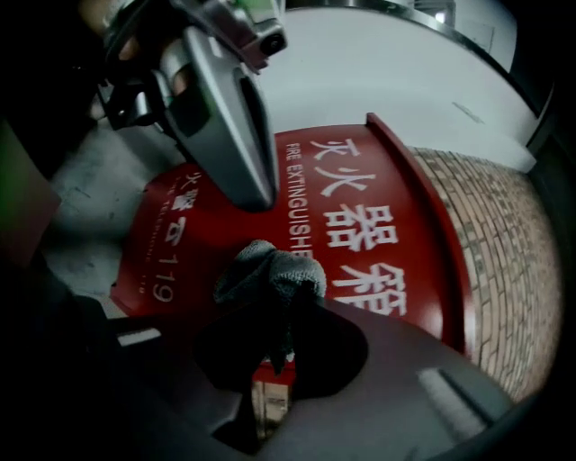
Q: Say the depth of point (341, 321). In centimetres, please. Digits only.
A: 5.6
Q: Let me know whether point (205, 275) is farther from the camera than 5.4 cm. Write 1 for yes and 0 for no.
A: 1
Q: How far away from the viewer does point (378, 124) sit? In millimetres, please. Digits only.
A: 164
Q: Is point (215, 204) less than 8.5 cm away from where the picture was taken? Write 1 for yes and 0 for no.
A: 0
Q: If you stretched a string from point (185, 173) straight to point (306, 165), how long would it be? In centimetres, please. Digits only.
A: 24.7
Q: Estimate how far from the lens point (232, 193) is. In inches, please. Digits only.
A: 2.7
